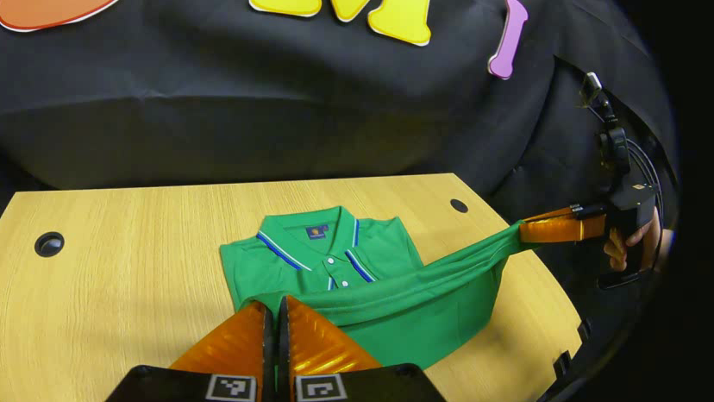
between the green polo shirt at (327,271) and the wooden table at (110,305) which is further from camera green polo shirt
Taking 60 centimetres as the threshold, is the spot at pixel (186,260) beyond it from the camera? no
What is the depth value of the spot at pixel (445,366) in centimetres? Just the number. 28.8
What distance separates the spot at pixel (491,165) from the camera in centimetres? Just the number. 85.5
